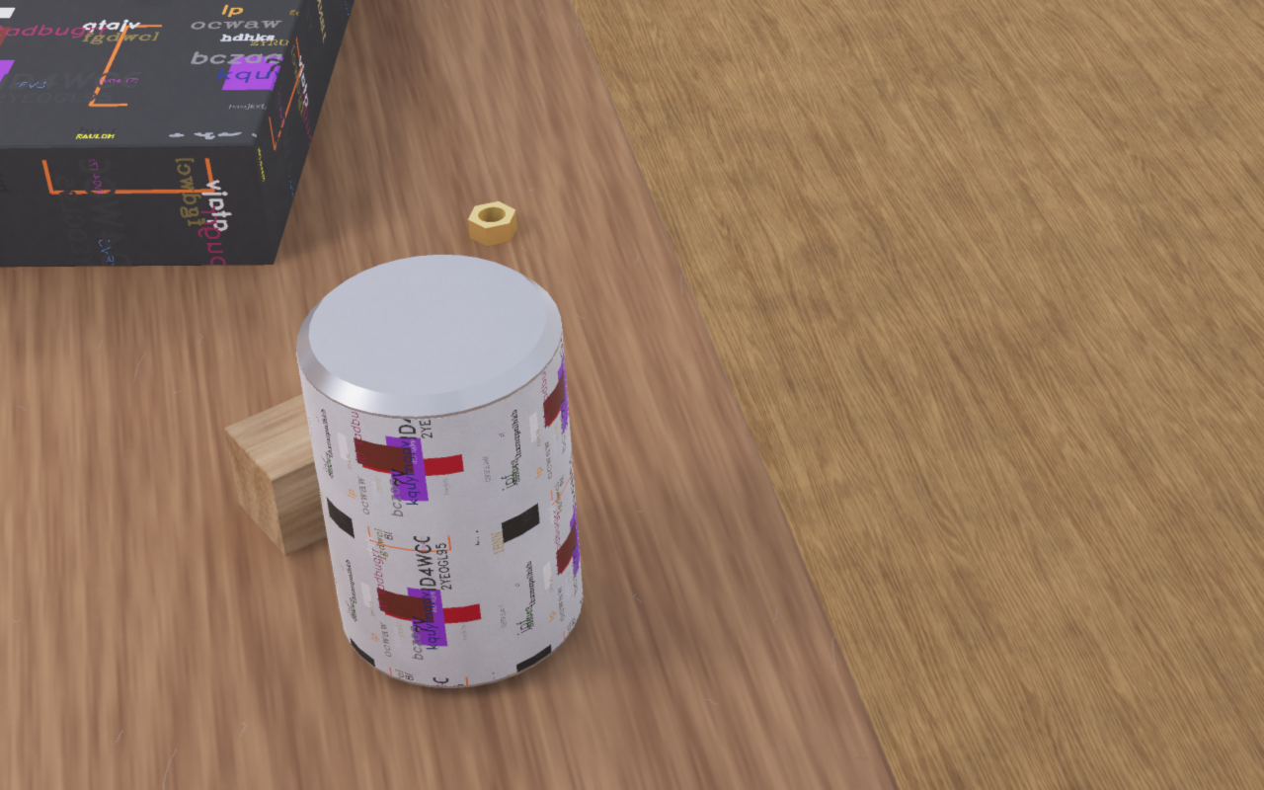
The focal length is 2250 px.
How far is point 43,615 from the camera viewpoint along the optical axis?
0.699 m

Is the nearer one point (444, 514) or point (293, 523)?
point (444, 514)

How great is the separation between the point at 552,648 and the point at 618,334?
165 millimetres

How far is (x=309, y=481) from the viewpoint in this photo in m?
0.706

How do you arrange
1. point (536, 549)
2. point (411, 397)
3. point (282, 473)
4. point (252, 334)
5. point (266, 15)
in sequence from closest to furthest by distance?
point (411, 397), point (536, 549), point (282, 473), point (252, 334), point (266, 15)

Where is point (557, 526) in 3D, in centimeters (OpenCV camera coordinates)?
(-2.1, 3.8, 64.8)

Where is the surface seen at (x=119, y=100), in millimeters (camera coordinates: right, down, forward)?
(-191, -110, 841)

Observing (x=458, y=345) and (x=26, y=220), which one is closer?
(x=458, y=345)

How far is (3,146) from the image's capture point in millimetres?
819

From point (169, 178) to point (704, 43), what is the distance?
2.043m

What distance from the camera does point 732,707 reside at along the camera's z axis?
656 mm

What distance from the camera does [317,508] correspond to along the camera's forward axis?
0.713 meters

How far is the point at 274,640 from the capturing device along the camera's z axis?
68.6 centimetres

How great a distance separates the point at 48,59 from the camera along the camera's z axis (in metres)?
0.868

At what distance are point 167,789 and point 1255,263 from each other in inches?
76.46

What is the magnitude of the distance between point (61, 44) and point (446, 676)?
1.155 ft

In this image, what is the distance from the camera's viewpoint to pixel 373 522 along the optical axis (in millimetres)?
627

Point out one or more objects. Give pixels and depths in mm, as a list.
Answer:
- can [444, 467]: 610 mm
